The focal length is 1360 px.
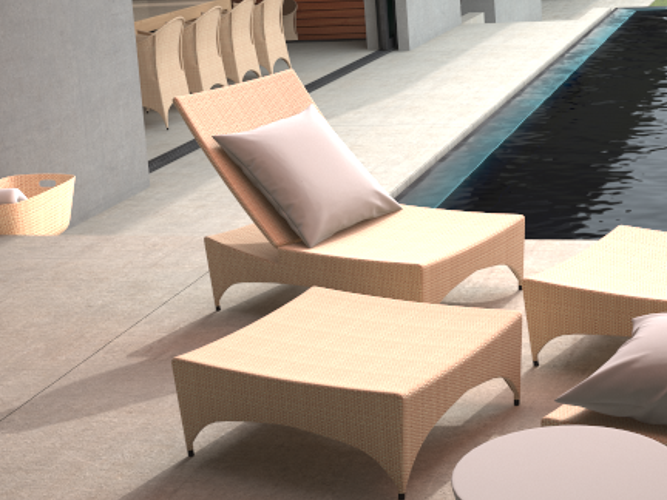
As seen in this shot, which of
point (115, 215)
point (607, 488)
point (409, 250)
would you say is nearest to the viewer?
point (607, 488)

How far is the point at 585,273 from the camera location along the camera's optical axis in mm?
4463

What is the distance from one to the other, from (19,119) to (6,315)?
88.6 inches

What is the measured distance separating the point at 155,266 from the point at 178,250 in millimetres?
232

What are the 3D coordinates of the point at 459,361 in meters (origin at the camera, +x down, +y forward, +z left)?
(0.31, 3.81, -0.35)

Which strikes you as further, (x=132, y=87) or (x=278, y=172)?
(x=132, y=87)

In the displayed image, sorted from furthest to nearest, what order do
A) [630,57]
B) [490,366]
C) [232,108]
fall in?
[630,57] → [232,108] → [490,366]

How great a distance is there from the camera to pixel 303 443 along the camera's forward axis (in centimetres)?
407

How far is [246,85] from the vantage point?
5492mm

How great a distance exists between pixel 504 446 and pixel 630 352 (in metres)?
0.54

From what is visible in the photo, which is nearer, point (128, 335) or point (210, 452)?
point (210, 452)

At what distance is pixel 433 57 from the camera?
1378 centimetres

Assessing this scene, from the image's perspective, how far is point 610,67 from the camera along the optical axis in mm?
12378

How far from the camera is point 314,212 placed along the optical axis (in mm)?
5088

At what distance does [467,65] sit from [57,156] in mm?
6040

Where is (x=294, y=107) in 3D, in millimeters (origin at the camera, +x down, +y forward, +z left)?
(-585, 5596, 162)

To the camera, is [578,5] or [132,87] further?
[578,5]

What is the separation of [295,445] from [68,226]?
4.28m

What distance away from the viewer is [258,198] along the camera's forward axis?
17.0 ft

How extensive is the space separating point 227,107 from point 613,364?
2.47 metres

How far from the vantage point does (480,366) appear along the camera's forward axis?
392 centimetres

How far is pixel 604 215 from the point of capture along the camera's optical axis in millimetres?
7383

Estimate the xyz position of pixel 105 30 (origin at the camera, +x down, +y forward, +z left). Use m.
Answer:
(-1.34, 8.35, 1.39)
